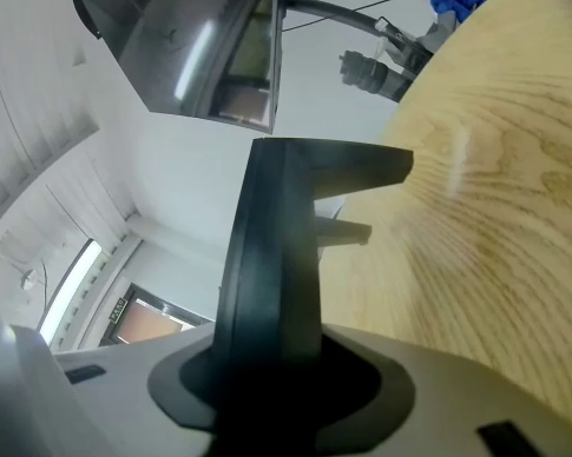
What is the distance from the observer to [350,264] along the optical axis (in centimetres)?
22.9

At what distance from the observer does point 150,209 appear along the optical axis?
1806mm

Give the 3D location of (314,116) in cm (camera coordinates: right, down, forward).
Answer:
(14.0, -54.5, 77.2)

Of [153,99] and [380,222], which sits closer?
[380,222]

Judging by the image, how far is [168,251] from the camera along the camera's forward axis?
2.187 metres

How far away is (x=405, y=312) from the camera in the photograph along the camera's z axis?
0.109 m

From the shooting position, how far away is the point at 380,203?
204 millimetres

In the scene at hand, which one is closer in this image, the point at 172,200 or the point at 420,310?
the point at 420,310

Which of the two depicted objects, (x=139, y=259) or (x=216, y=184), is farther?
(x=139, y=259)

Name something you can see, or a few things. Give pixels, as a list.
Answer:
- black handset (278,251)

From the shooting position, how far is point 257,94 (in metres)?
0.522

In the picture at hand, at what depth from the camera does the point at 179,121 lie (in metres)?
0.921

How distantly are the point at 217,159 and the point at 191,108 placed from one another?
470 millimetres

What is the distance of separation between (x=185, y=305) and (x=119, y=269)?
41.83 inches

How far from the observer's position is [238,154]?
3.385 ft

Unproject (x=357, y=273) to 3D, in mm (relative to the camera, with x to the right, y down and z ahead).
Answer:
(86, 54, 201)

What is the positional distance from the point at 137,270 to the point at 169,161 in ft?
5.851

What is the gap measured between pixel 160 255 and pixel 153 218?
53.6cm
